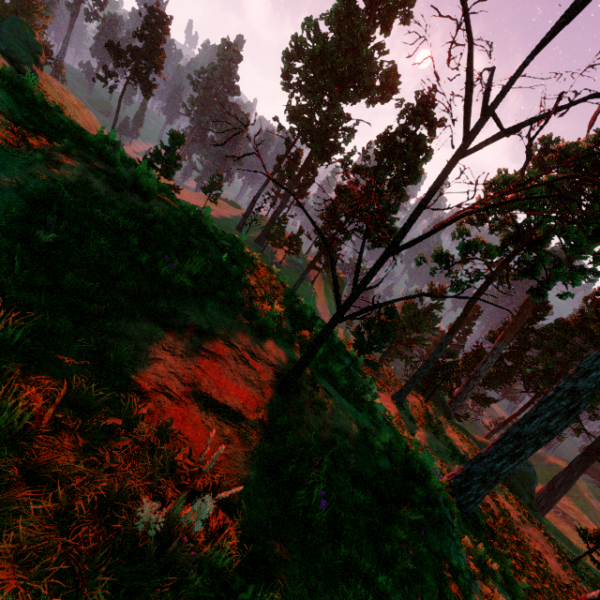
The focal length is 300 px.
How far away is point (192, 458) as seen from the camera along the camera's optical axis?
8.52ft

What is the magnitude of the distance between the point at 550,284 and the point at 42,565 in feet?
75.3

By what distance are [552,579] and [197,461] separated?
17162 mm

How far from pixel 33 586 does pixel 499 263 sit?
23.1 metres

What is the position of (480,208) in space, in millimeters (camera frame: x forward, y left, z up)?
(2342, -1409, 714)

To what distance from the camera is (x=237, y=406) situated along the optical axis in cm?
349

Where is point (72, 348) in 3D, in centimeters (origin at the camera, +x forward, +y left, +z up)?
(267, 203, -43)

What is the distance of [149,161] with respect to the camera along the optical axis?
32.4 meters

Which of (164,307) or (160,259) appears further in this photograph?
(160,259)

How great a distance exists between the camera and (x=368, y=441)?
14.9ft

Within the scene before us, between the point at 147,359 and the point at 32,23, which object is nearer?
the point at 147,359

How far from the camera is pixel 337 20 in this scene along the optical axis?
3391 centimetres

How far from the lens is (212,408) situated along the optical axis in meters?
3.23

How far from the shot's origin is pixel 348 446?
171 inches

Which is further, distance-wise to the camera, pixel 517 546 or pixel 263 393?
pixel 517 546

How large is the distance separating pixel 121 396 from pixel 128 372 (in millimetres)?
210

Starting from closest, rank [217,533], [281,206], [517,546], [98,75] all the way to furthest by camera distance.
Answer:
[217,533]
[517,546]
[281,206]
[98,75]

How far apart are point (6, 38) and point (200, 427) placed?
36.0 meters

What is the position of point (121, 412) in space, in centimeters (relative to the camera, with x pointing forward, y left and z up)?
(249, 148, -93)

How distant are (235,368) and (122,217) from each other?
2.68 meters

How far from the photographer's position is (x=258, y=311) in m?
5.12

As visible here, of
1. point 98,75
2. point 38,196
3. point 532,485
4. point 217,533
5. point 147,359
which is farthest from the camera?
point 98,75

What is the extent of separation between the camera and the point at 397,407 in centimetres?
2036
